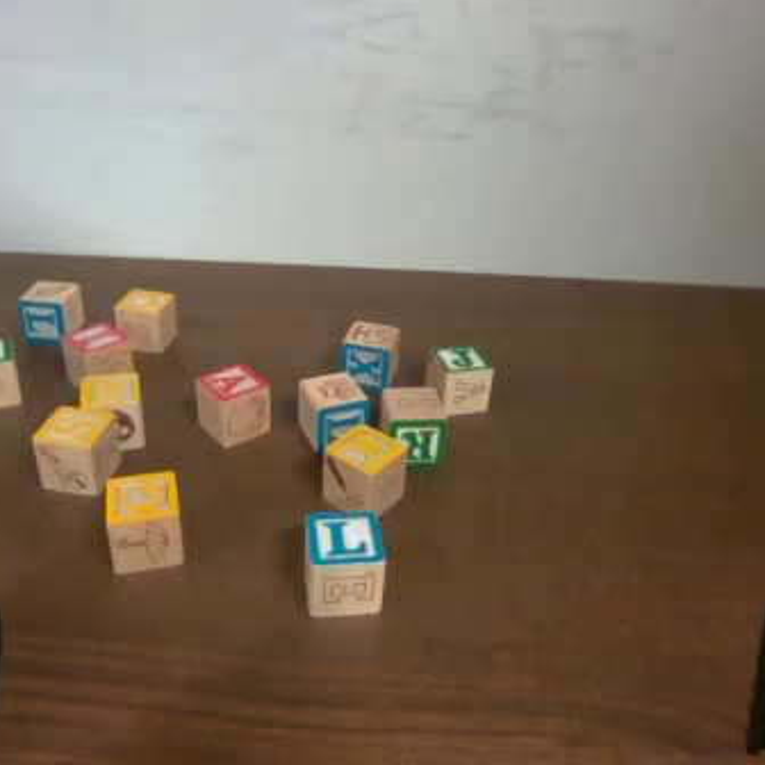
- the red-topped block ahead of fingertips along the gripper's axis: 11.1 inches.
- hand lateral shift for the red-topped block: 2.3 inches to the left.
